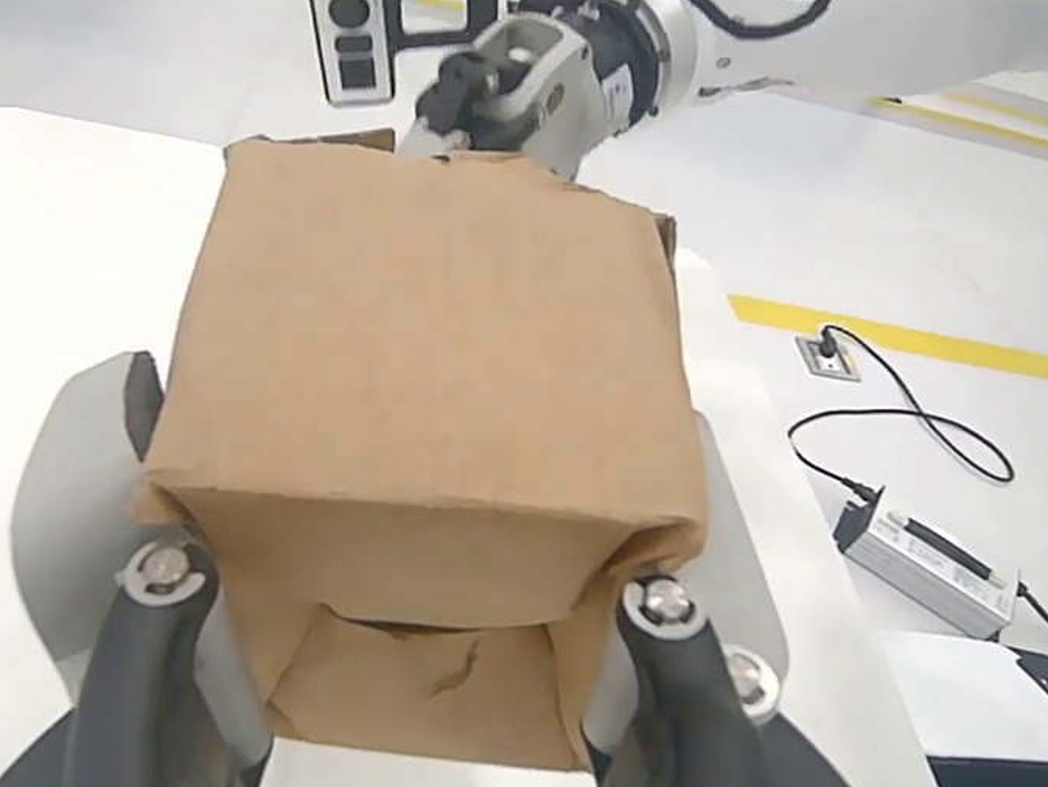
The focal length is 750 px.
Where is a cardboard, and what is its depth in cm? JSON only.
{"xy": [428, 425], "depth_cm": 9.7}
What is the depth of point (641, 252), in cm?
11.8
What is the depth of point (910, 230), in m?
2.160
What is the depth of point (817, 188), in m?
2.273
